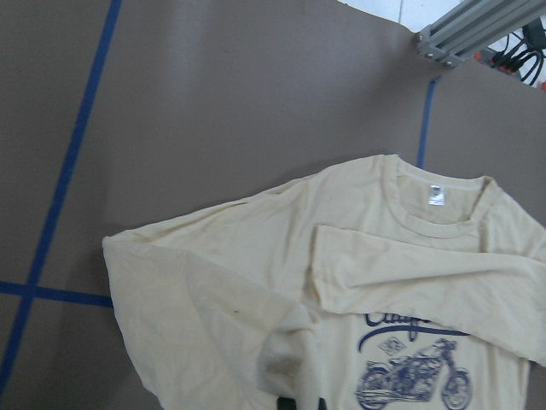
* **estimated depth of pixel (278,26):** 46.8 centimetres
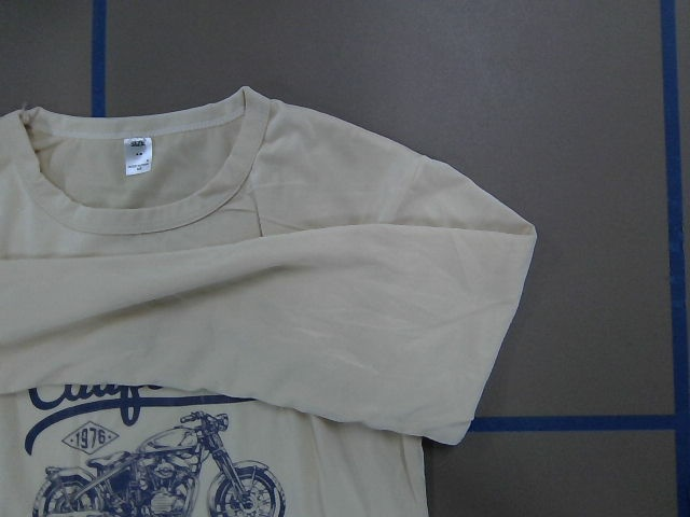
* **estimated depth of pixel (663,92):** 33.8 centimetres
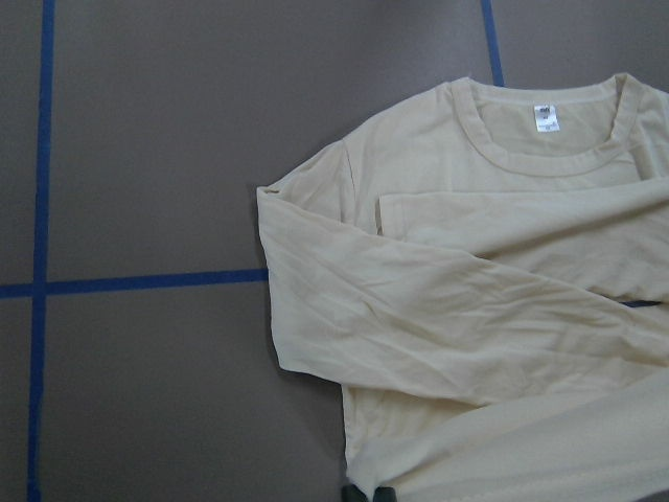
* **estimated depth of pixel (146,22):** 42.6 centimetres
